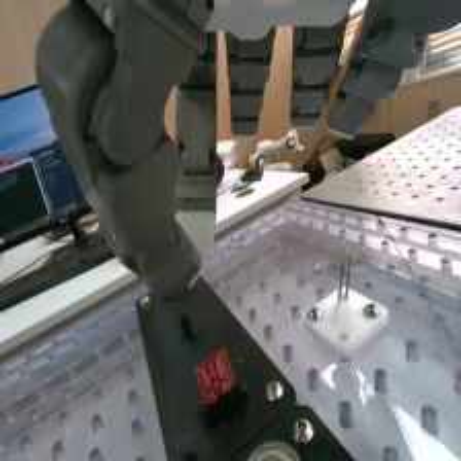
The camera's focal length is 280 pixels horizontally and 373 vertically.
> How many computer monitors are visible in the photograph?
One
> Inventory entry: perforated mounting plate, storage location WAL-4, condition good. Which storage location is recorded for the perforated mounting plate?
WAL-4
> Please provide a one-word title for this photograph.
Robotics
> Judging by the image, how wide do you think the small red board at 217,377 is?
19 mm.
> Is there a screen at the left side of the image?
Yes, there is.
